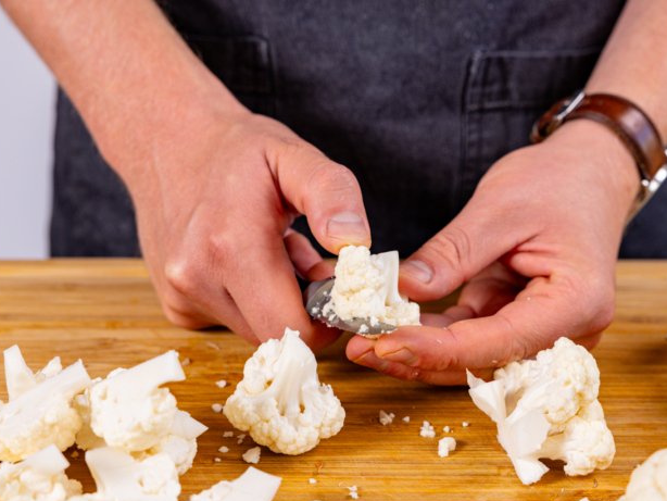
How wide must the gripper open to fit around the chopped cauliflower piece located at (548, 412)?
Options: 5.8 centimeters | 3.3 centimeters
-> 5.8 centimeters
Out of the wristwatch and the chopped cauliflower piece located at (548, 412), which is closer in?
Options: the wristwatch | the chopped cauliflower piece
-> the chopped cauliflower piece
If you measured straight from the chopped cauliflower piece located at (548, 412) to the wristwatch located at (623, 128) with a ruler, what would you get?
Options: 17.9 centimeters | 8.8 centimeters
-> 17.9 centimeters
